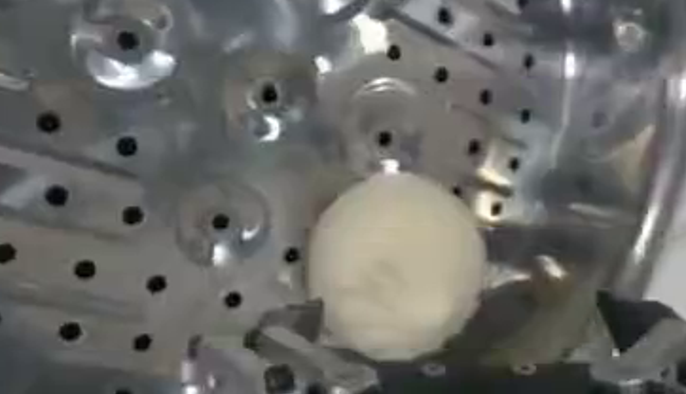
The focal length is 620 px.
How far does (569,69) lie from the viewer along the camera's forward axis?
26.6 centimetres

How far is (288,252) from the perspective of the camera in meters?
0.262

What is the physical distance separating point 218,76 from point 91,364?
0.382 feet

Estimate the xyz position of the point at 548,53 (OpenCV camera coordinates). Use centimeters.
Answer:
(9.3, -6.4, 26.6)

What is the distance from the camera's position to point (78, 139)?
230 millimetres

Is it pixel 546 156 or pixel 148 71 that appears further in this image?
pixel 546 156

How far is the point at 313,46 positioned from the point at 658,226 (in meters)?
0.156

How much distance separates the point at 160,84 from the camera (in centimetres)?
23.3

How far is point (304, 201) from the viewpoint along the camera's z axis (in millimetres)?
259

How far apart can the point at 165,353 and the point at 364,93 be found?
128mm

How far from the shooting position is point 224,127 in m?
0.244

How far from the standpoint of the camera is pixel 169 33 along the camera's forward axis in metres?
0.229

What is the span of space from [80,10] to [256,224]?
0.099 meters

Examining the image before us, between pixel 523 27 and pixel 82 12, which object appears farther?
pixel 523 27

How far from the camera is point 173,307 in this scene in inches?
9.91

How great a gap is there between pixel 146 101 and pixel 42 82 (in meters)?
0.033

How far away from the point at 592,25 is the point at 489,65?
48mm

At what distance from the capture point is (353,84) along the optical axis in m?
0.255

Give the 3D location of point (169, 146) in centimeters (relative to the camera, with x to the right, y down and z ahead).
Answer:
(-6.3, -1.9, 24.0)

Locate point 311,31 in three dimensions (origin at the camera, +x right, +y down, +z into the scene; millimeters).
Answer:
(-12, -65, 244)
